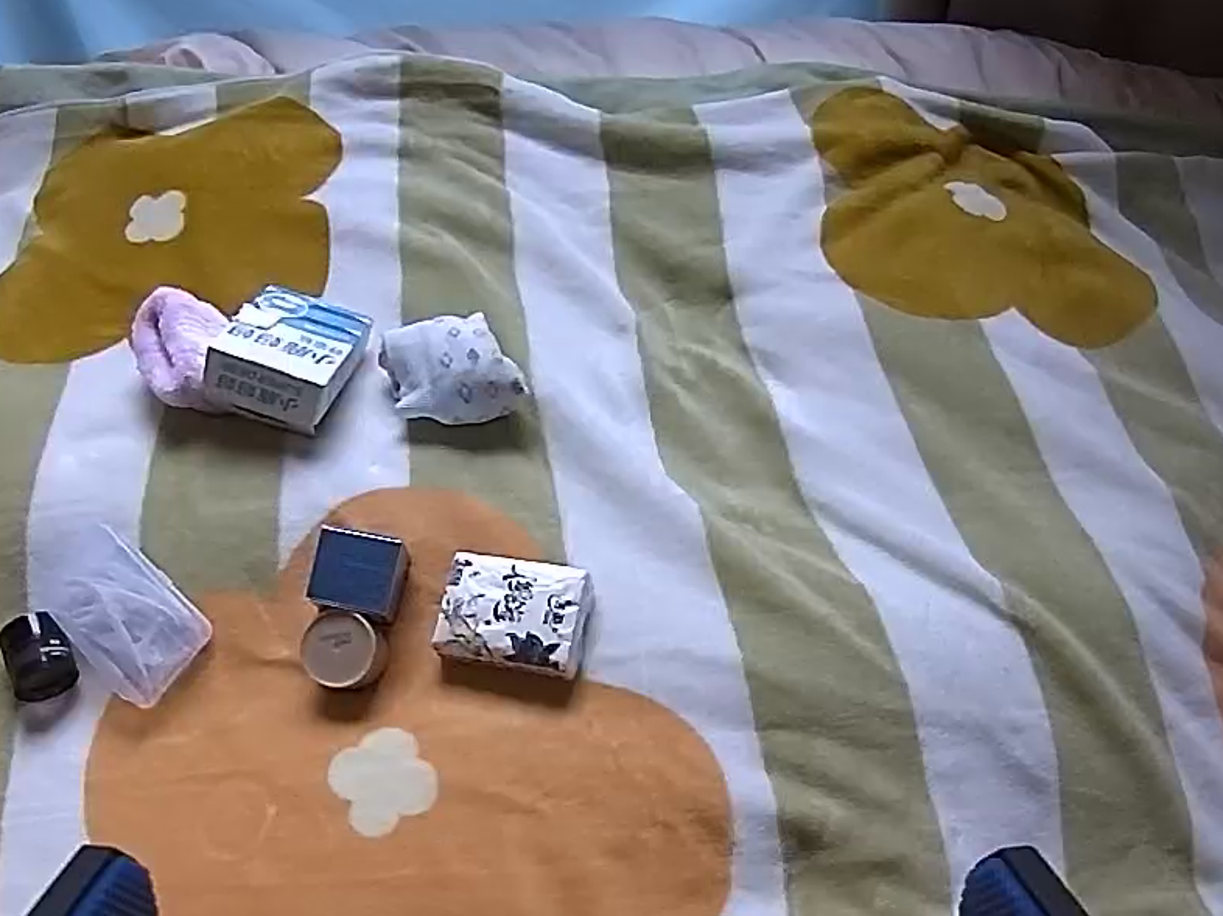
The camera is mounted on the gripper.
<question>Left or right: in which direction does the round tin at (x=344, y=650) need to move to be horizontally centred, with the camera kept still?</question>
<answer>Right.</answer>
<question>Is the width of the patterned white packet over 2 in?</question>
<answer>Yes.</answer>
